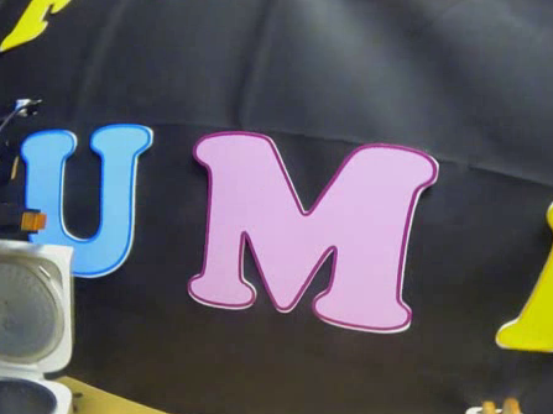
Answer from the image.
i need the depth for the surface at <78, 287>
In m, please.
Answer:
Approx. 0.696 m
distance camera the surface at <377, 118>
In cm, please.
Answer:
Approx. 54.9 cm
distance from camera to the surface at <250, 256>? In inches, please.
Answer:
Approx. 23.3 in
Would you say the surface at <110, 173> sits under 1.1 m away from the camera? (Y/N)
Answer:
Y
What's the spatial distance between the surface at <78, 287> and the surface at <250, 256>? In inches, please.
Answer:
Approx. 14.9 in
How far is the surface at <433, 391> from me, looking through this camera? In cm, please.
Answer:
Approx. 54.7 cm
